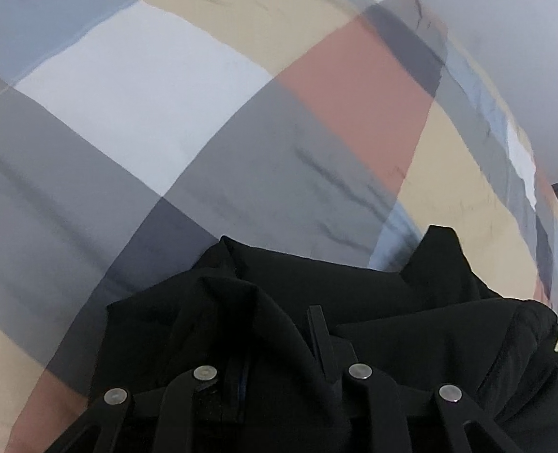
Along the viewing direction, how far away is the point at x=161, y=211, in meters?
Around 0.208 m
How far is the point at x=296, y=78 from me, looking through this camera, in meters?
Around 0.291 m
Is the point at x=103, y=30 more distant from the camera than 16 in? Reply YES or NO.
NO
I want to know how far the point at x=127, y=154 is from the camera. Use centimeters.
Around 20.2 cm
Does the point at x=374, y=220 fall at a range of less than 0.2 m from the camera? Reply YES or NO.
NO
